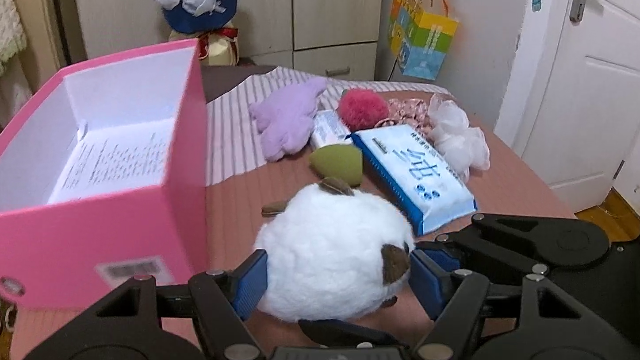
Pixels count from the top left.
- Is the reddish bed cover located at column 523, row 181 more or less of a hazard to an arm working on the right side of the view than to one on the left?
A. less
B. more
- B.
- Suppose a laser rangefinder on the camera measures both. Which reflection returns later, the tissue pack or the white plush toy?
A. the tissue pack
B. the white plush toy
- A.
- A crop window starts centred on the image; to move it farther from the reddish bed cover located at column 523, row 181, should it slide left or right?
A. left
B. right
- A.
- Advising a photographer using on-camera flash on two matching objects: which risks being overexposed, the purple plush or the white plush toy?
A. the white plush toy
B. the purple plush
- A.
